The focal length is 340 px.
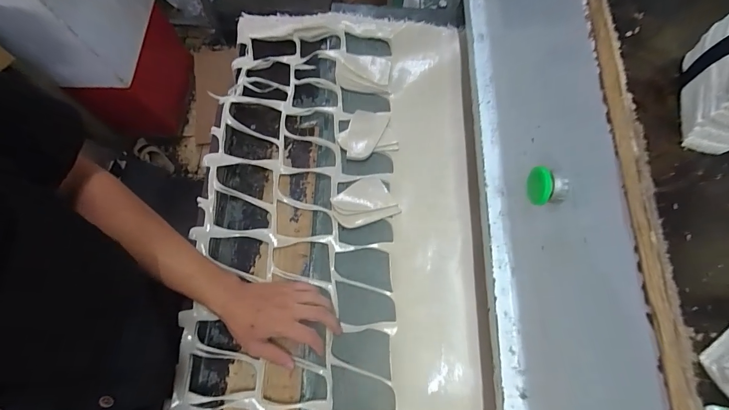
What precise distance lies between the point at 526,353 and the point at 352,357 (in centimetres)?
23.4

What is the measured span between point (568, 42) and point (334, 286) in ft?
1.908

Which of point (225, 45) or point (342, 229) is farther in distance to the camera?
point (225, 45)

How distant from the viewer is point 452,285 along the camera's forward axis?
1.671ft

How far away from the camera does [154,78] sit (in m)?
1.575

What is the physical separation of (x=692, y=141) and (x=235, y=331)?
0.507 meters

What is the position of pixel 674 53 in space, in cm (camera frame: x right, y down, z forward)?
(25.4, -12.4, 27.4)

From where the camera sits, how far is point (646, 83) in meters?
0.265

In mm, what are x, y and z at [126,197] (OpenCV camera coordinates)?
(-292, -9, 411)

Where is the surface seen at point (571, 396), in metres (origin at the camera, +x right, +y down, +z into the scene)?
(0.229, 0.212, 0.371)

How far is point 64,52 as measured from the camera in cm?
119.6

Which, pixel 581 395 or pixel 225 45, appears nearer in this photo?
pixel 581 395

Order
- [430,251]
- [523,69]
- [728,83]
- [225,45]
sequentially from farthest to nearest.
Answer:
[225,45] → [523,69] → [430,251] → [728,83]

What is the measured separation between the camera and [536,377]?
0.387 metres

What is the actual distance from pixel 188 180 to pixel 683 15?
1.801 metres

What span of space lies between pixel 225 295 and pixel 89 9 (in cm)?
132.6

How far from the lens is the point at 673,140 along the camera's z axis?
0.250m

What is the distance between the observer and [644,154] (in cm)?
24.4

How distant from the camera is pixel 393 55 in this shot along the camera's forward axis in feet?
2.160

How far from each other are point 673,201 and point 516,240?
207 millimetres

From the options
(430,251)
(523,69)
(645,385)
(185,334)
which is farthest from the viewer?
(523,69)

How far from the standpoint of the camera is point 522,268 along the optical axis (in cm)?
42.5

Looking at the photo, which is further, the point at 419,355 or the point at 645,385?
the point at 419,355
